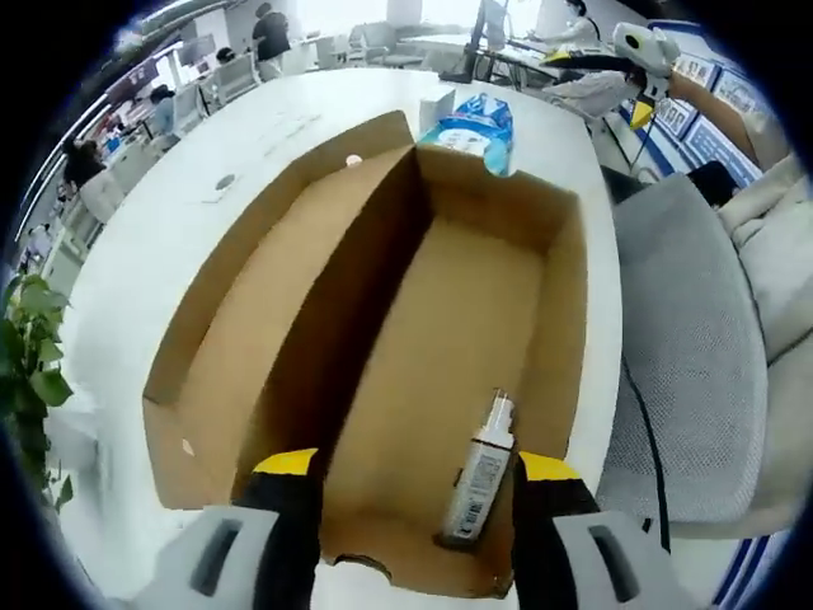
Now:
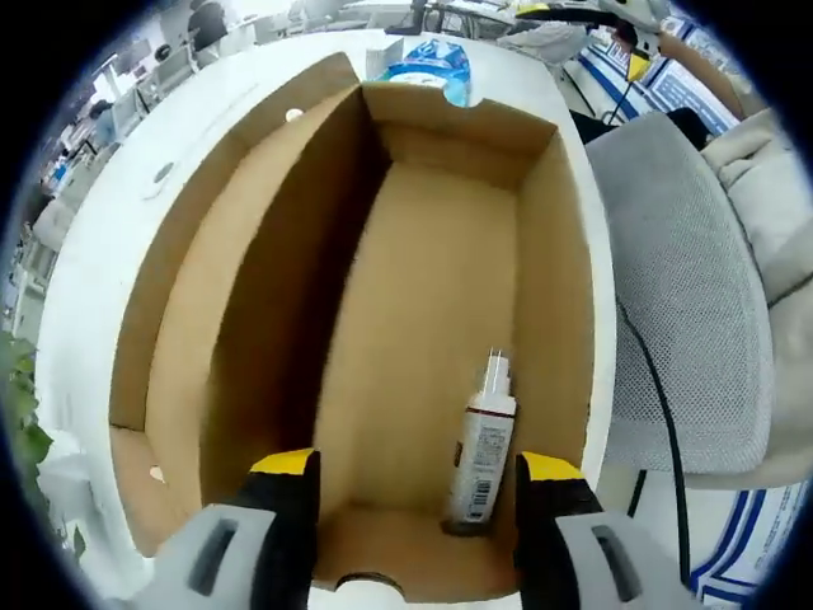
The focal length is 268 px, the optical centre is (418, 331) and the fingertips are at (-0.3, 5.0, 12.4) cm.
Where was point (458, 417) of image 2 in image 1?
[464, 446]
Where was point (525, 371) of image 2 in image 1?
[525, 413]
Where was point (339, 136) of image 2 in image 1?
[393, 190]
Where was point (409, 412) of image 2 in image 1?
[423, 437]
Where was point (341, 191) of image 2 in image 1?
[389, 239]
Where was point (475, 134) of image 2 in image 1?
[508, 200]
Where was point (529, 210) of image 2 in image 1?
[549, 273]
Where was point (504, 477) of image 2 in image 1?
[497, 495]
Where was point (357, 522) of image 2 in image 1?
[360, 526]
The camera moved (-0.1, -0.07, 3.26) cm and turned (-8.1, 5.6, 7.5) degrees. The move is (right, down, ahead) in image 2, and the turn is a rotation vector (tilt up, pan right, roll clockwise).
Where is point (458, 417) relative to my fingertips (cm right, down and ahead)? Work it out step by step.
In image 1: (464, 446)
Lens distortion: too large to triangulate
Estimated depth ≈ 17.2 cm
Right of the camera ≈ 2.6 cm
Down from the camera ≈ 5.8 cm
From the fingertips = (right, down, depth) − fingertips = (2.6, 5.8, 17.2) − (-0.3, 5.0, 12.4) = (2.9, 0.8, 4.8) cm
Between the fingers? no
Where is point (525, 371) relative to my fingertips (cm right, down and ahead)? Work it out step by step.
In image 1: (525, 413)
Lens distortion: too large to triangulate
Estimated depth ≈ 15.9 cm
Right of the camera ≈ 6.7 cm
Down from the camera ≈ 2.6 cm
From the fingertips = (right, down, depth) − fingertips = (6.7, 2.6, 15.9) − (-0.3, 5.0, 12.4) = (7.0, -2.4, 3.5) cm
Between the fingers? no
